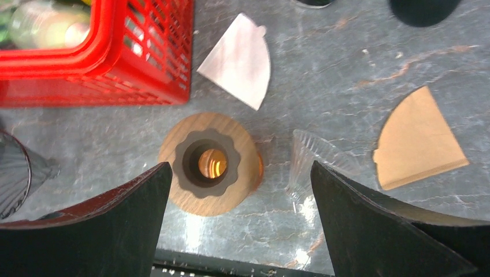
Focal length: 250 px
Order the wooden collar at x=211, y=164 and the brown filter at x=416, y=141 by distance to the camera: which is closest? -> The wooden collar is closer to the camera.
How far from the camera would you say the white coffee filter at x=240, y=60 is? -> About 39.2 cm.
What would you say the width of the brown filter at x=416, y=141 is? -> Something like 11.2 cm.
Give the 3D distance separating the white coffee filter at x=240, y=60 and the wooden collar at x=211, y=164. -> Close to 20.1 cm.
